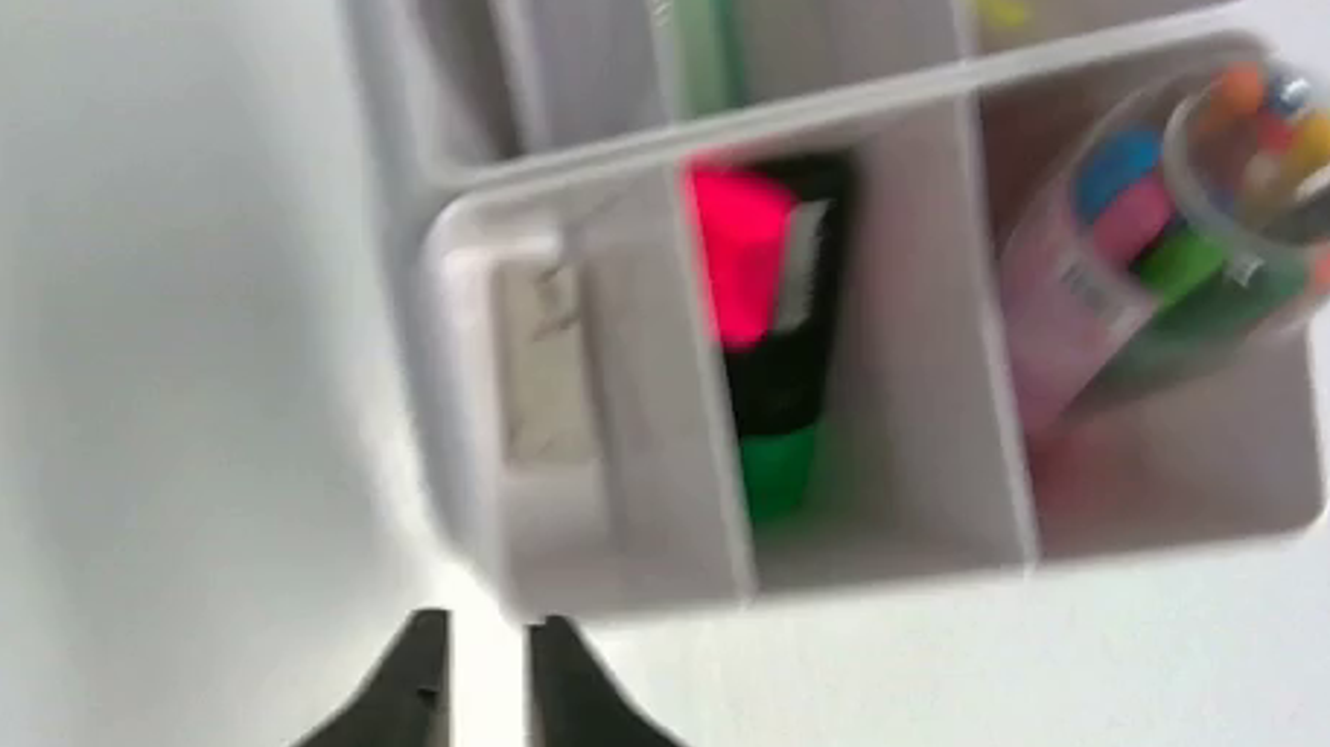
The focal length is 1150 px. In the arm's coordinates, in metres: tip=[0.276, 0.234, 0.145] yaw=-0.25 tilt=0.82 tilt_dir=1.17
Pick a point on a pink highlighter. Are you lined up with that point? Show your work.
Pink highlighter: at (742, 211)
Going straight down, the gripper lands at: (394, 525)
Offset right in the image ≈ 0.064 m
Offset up in the image ≈ 0.071 m
Image right, in the arm's axes = (cos(yaw), sin(yaw)) = (cos(-0.25), sin(-0.25)) = (0.969, -0.247)
Image up, in the arm's axes = (-sin(yaw), cos(yaw)) = (0.247, 0.969)
Move = offset right × image right + offset up × image up = 0.064 × (0.969, -0.247) + 0.071 × (0.247, 0.969) = (0.080, 0.053) m
Goal = tip + move = (0.276, 0.234) + (0.080, 0.053) = (0.356, 0.287) m
Distance to move = √(0.080² + 0.053²) = 0.096 m
Lined up (within 0.02 m)? 0.096 ≥ 0.02, so no
